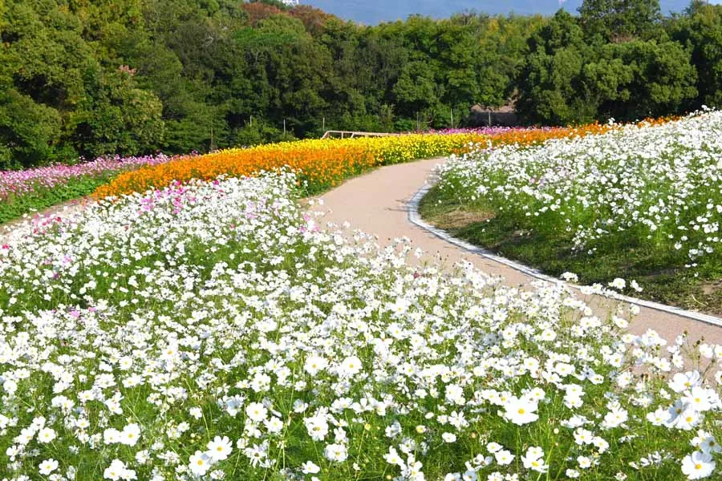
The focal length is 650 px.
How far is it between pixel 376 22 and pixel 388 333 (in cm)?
5228

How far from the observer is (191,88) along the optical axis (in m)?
39.2

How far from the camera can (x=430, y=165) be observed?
69.3 feet

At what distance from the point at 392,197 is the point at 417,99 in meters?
28.8

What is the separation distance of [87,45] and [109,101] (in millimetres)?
2546

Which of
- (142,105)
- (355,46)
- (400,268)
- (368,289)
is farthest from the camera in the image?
(355,46)

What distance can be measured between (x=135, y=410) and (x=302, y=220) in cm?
661

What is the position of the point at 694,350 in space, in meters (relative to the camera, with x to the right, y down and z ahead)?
(2.32, 0.77, 4.53)

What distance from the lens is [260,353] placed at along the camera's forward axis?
395cm

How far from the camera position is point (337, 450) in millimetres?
2580

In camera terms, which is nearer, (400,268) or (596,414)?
(596,414)

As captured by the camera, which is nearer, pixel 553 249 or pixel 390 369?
pixel 390 369

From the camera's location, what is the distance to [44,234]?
31.9ft

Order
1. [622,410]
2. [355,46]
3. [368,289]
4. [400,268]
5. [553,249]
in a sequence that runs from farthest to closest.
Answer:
[355,46] > [553,249] > [400,268] > [368,289] > [622,410]

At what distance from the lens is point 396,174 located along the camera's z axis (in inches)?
747

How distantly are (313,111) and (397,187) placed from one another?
2599 centimetres

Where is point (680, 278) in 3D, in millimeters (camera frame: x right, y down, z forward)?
(3117, 372, 6336)

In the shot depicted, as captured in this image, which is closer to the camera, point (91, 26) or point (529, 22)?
point (91, 26)

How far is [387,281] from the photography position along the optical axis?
19.0 ft

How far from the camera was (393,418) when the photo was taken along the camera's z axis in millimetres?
3133

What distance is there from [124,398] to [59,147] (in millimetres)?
28529

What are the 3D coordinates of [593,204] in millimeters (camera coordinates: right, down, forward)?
(3024, -475, 8461)

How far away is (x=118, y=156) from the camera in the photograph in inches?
1118
